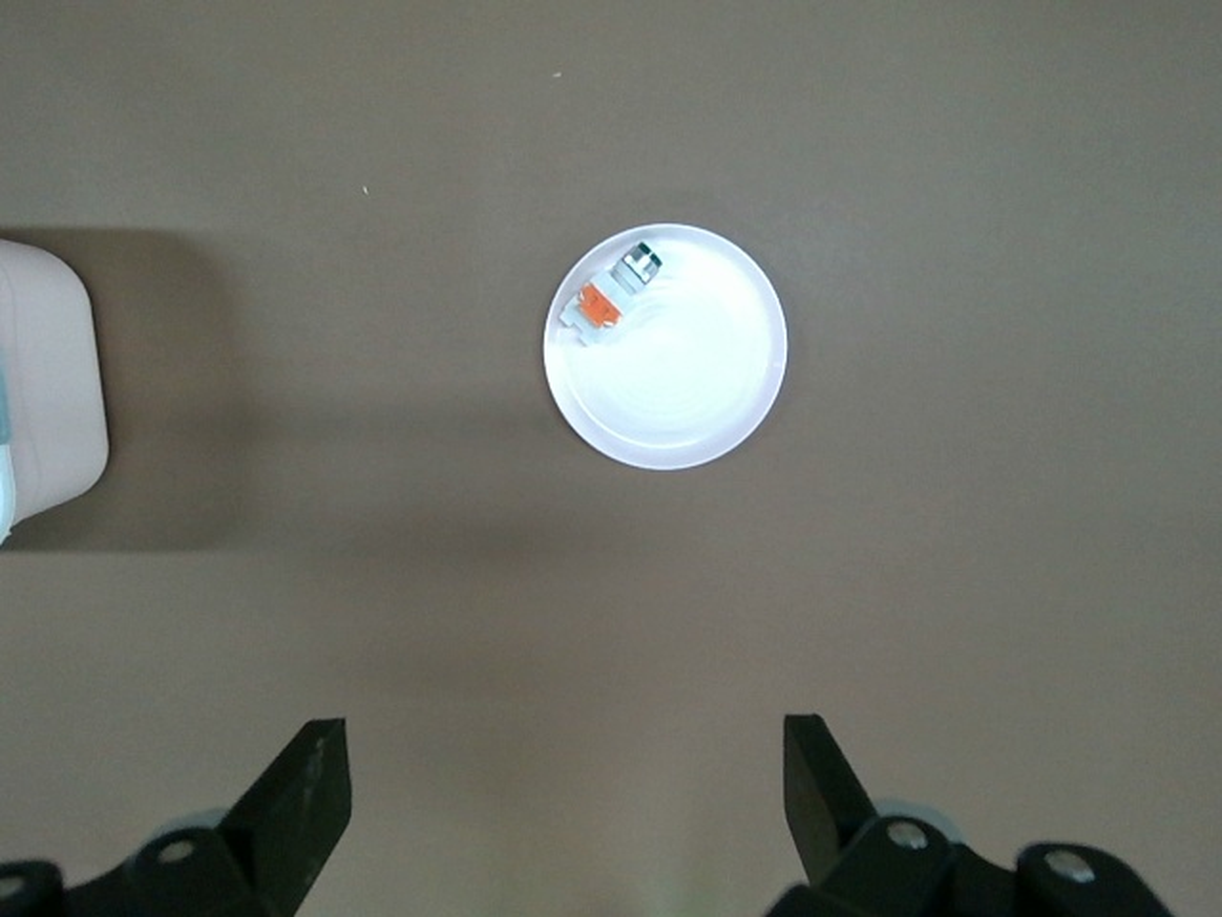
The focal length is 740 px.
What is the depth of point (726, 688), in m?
0.632
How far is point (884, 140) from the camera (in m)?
0.552
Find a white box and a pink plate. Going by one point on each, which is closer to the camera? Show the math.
White box: at (46, 375), depth ≈ 50.9 cm
Pink plate: at (688, 383), depth ≈ 58.5 cm
Depths: 50.9 < 58.5
Answer: white box
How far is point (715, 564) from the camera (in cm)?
61.3
